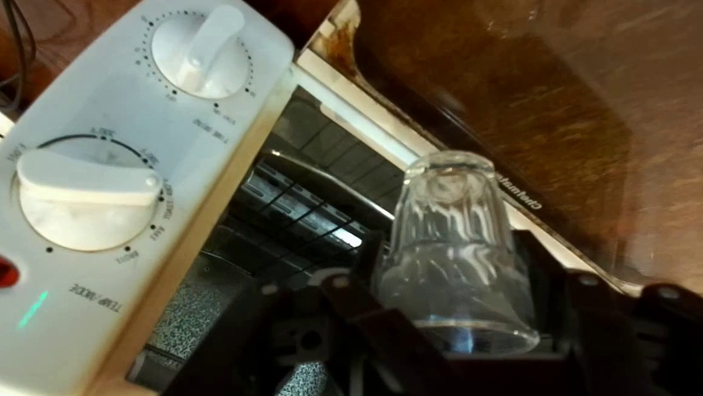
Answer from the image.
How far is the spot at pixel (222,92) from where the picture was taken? 19 centimeters
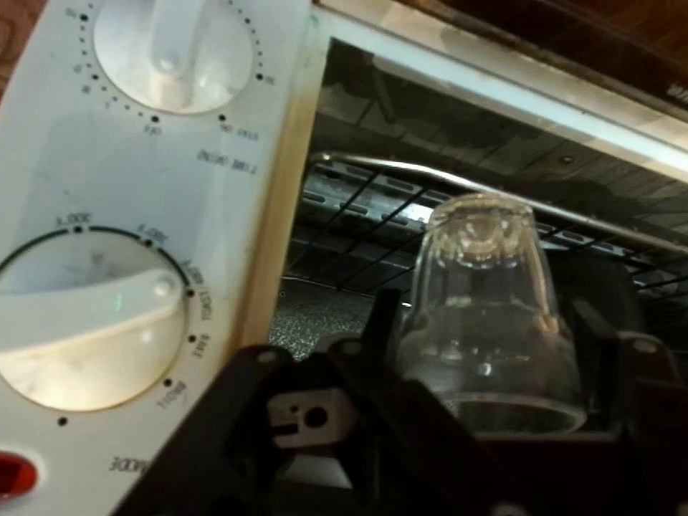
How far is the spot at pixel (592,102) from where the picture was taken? 18 centimeters
